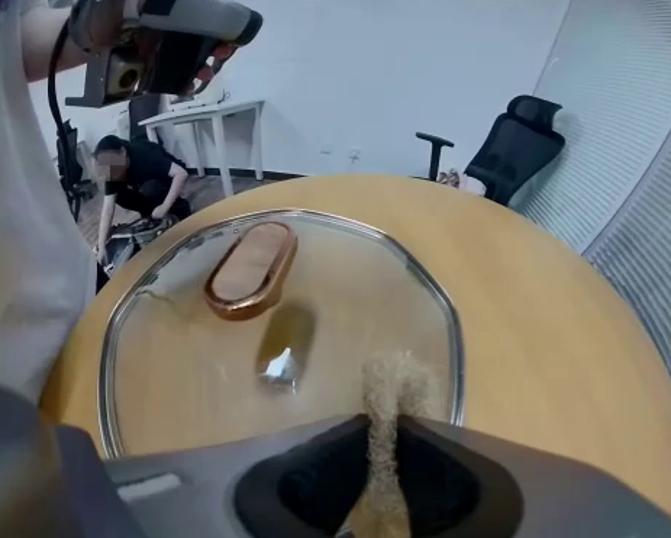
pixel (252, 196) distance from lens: 0.337 m
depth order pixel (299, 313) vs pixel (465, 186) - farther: pixel (465, 186)
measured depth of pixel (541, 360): 0.151 m
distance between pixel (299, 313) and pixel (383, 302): 0.077 m
